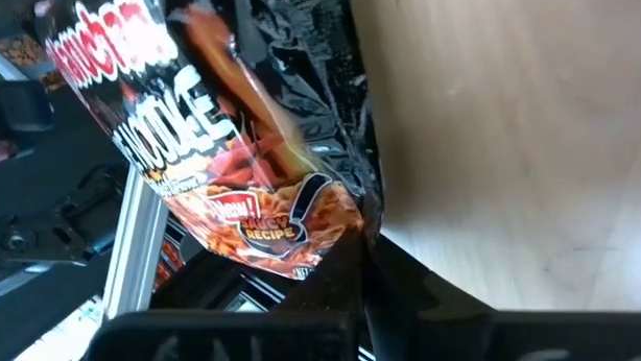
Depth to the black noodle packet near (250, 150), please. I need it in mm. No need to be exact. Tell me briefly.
Close to 85 millimeters.
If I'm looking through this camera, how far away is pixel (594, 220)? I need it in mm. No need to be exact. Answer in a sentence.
It's 60 millimeters away.
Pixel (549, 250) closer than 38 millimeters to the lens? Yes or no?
No
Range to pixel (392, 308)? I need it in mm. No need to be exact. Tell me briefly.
69 millimeters or so.
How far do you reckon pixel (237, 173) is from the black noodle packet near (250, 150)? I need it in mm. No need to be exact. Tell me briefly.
Best guess: 10 millimeters.
